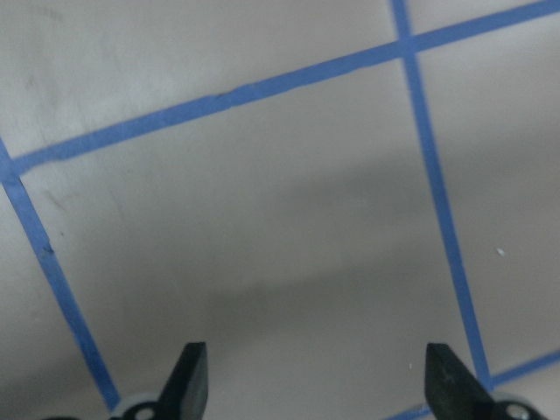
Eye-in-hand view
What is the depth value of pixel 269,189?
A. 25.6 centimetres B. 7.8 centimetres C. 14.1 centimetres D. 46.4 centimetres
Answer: A
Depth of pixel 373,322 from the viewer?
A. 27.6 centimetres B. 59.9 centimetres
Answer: A
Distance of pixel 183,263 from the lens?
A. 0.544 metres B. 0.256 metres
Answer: B
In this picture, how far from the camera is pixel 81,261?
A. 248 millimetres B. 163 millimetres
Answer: A
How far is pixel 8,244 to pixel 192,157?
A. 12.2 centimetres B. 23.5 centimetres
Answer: A
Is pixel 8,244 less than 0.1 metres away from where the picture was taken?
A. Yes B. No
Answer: B
